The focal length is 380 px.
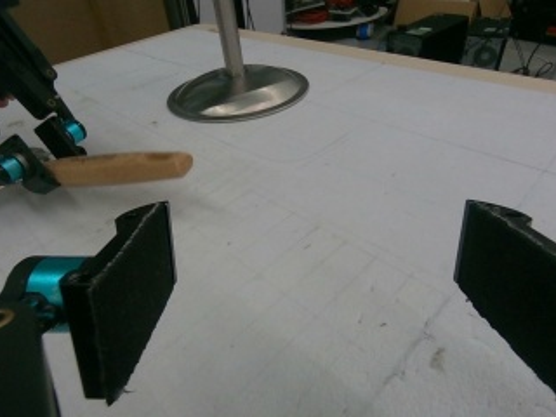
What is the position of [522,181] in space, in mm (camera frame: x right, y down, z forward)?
(153, -17, 237)

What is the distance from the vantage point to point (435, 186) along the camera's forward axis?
24.0 centimetres

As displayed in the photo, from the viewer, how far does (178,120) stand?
0.36m

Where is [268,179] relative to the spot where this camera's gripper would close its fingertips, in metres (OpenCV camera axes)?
(-0.015, -0.026, 0.152)

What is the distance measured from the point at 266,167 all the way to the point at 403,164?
3.83 inches

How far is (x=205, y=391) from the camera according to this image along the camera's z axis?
15.1cm

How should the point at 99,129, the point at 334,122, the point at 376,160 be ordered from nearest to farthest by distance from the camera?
1. the point at 376,160
2. the point at 334,122
3. the point at 99,129

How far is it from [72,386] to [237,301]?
0.08 meters

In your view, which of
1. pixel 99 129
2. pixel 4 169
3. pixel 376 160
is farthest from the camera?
pixel 99 129

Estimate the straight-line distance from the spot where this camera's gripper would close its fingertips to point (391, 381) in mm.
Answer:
79

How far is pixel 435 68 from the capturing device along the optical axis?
0.40 meters

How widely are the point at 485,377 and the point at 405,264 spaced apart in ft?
0.20

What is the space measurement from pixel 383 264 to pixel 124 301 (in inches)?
5.87

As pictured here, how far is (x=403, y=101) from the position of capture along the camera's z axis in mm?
344

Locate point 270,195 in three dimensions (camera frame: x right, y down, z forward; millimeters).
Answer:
(-5, -9, 250)

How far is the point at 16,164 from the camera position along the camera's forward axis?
232 millimetres

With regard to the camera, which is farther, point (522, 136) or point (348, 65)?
point (348, 65)

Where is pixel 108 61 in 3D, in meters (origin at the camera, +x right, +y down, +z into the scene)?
(-0.246, -0.213, 0.543)

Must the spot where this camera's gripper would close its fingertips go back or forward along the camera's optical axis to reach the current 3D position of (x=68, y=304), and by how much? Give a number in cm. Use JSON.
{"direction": "back", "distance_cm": 5.1}

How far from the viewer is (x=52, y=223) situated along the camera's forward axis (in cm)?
24.7

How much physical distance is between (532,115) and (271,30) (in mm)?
2566

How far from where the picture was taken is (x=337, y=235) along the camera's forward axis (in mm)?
214

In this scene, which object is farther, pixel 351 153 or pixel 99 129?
pixel 99 129

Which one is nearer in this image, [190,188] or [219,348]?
[219,348]

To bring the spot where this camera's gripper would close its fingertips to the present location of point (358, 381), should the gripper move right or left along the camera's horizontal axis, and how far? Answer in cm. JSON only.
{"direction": "right", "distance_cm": 2.4}

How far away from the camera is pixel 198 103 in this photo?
0.37 m

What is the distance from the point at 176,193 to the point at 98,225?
53 millimetres
